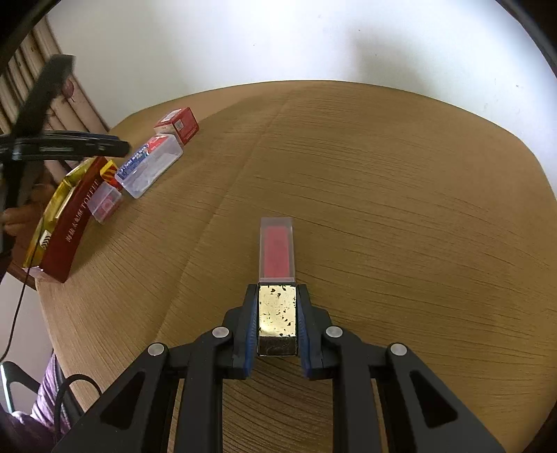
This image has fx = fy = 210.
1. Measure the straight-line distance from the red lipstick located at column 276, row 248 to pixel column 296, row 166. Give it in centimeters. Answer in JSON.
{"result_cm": 8.8}
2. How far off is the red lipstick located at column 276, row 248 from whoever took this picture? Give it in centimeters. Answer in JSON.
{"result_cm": 11.8}
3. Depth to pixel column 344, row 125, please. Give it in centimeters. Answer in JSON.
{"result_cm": 19.3}
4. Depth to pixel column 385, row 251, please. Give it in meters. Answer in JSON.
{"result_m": 0.121}
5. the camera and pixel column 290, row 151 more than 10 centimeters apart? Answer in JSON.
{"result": true}
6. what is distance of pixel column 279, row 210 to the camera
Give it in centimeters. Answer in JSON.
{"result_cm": 15.3}
